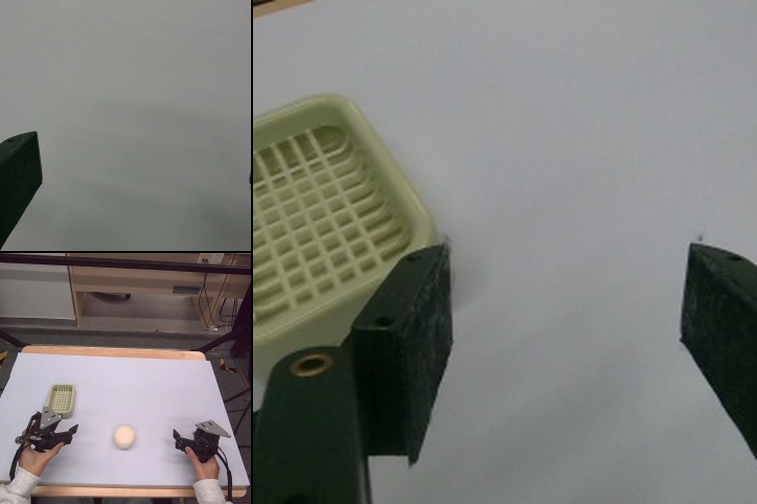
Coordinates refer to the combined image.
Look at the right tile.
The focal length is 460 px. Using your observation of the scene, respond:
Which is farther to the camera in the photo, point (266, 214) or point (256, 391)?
point (266, 214)

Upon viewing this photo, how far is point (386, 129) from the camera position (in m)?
0.254

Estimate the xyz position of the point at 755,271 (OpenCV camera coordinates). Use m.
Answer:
(0.049, 0.004, 0.086)

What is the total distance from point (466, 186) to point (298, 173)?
7.8cm

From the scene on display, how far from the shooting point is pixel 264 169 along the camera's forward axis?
21.6cm

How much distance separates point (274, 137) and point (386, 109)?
0.067 metres

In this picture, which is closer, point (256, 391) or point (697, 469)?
point (697, 469)

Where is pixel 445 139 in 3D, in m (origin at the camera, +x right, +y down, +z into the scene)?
(-0.032, -0.060, 0.245)

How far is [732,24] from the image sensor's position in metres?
0.290

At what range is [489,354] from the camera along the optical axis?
17.0cm

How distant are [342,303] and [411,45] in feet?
0.703

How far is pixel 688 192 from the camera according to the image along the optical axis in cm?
20.9

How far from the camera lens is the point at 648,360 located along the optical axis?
164mm

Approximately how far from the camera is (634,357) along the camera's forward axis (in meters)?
0.165

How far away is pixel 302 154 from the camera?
0.221m

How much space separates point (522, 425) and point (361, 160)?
13.5 cm

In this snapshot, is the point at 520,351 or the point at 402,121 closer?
the point at 520,351
